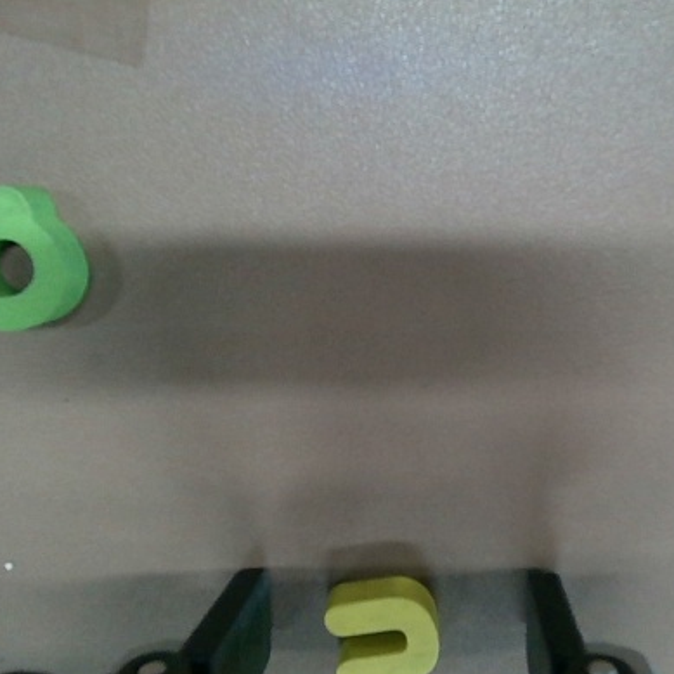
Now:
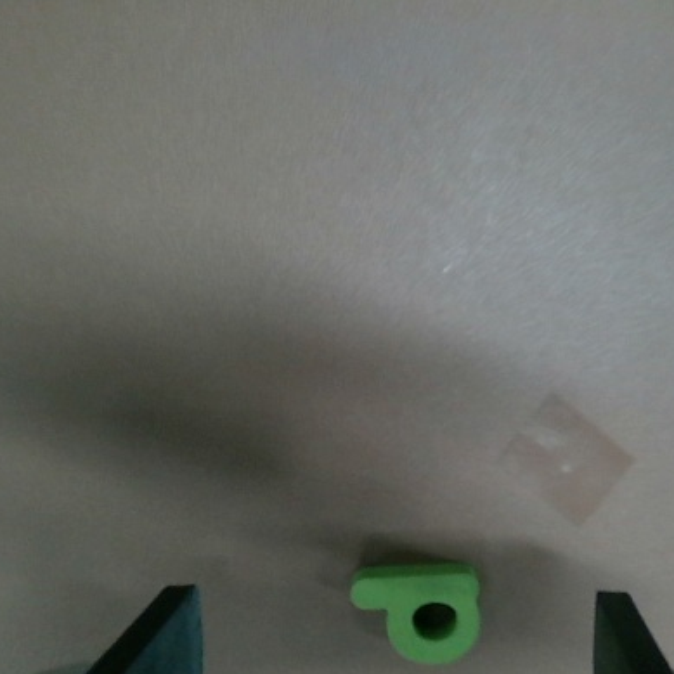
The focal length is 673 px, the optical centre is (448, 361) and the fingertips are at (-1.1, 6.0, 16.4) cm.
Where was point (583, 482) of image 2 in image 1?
out of view
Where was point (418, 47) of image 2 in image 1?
out of view
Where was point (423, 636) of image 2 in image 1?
[0, 295]
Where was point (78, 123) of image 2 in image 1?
out of view
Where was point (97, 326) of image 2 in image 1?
out of view
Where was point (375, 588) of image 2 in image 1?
out of view
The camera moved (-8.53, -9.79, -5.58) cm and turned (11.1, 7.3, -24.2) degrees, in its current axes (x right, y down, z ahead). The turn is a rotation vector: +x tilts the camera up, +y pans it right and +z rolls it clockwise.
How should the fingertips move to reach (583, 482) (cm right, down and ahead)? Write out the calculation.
In image 1: out of view, so can't triangulate
Estimated depth ≈ 18.1 cm
Right of the camera = (x - centre x) * depth / focal length = (583 - 448) * 18.1 / 673 = 3.6 cm
Down from the camera = (y - centre y) * depth / focal length = (482 - 361) * 18.1 / 673 = 3.3 cm
Offset = (right, down, depth) - fingertips = (3.6, 3.3, 18.1) - (-1.1, 6.0, 16.4) = (4.7, -2.7, 1.7) cm
Between the fingers? no
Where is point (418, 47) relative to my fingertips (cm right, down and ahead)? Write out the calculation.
In image 1: out of view, so can't triangulate
Estimated depth ≈ 16.7 cm
Right of the camera = (x - centre x) * depth / focal length = (418 - 448) * 16.7 / 673 = -0.7 cm
Down from the camera = (y - centre y) * depth / focal length = (47 - 361) * 16.7 / 673 = -7.8 cm
Offset = (right, down, depth) - fingertips = (-0.7, -7.8, 16.7) - (-1.1, 6.0, 16.4) = (0.4, -13.8, 0.3) cm
Between the fingers? no
